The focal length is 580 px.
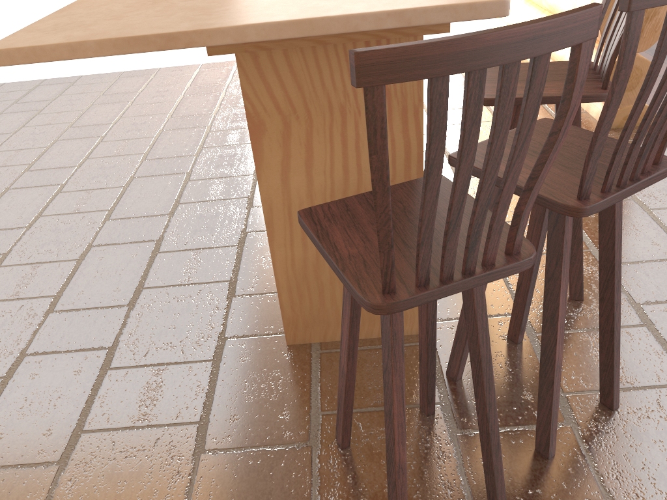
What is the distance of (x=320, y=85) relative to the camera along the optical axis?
170 centimetres

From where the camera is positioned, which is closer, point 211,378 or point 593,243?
point 211,378

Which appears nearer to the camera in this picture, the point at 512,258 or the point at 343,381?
the point at 512,258

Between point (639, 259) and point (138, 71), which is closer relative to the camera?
point (639, 259)

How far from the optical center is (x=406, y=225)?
50.2 inches

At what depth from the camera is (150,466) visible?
72.1 inches

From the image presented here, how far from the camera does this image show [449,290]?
3.57 ft

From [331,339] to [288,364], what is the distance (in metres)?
0.20

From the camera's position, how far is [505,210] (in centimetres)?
104

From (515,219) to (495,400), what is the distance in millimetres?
520

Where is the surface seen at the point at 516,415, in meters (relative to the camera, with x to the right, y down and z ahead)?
(0.59, 0.54, 1.87)

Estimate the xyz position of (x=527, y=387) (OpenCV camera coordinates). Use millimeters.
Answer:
(661, 469, 1964)

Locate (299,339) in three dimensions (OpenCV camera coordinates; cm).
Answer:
(-13, 35, 224)

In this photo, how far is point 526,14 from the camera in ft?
15.9

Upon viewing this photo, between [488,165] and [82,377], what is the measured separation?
1.86 metres

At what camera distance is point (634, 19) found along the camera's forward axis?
102 cm

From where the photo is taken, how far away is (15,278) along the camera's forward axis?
111 inches

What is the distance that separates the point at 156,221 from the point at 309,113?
1724mm

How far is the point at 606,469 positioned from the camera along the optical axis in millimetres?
1680

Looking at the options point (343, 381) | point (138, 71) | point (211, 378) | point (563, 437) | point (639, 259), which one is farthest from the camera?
point (138, 71)

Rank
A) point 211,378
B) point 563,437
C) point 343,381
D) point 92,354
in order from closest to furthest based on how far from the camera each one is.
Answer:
point 343,381
point 563,437
point 211,378
point 92,354

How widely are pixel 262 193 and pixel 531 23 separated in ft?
3.96

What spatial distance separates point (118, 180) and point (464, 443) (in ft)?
9.21
